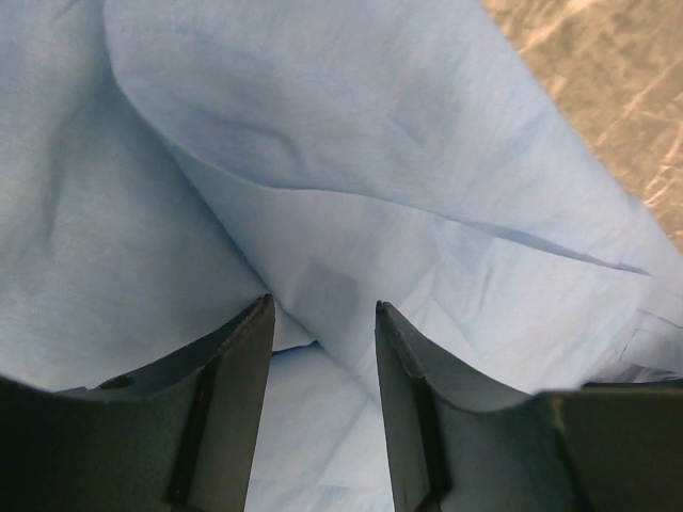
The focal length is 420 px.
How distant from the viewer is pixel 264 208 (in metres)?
0.149

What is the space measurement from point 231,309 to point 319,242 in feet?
0.141

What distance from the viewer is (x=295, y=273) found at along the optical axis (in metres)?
0.164

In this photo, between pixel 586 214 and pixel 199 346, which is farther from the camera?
pixel 586 214

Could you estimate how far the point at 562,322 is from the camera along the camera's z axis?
0.265 m

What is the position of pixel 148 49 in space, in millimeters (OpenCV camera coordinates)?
(-54, -59, 117)

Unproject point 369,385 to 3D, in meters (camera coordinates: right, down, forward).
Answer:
(0.015, 0.063, 0.207)

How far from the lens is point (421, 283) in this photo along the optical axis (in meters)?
0.198

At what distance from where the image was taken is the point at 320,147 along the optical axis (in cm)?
15.0

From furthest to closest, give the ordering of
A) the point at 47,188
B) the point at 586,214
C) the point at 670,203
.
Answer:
the point at 670,203 > the point at 586,214 > the point at 47,188

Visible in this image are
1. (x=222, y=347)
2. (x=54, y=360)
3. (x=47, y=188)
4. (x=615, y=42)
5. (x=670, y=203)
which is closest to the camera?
(x=222, y=347)

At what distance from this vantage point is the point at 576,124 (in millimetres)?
212

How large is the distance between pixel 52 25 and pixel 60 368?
0.347 feet

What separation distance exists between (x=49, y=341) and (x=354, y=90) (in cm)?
13.4

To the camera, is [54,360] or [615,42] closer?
[54,360]

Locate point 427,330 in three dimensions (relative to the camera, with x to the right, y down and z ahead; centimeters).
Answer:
(4.4, 3.6, 21.1)

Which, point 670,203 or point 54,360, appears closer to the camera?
point 54,360

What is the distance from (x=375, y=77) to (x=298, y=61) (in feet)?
0.100

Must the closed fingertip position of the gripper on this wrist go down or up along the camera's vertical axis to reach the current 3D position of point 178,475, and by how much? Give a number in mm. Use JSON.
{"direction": "down", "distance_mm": 18}

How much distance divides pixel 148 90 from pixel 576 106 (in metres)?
0.196

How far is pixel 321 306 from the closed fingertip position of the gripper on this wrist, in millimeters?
27

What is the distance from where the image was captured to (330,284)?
0.174 m

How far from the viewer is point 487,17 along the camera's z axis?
0.534ft

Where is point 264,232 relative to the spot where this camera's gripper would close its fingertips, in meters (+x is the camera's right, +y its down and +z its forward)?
(-0.022, -0.027, 0.003)

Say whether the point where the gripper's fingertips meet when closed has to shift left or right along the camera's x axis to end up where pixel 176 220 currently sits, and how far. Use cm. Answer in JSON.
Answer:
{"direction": "left", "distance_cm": 4.9}

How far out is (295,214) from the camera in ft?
0.512

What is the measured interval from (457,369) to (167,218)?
10.3cm
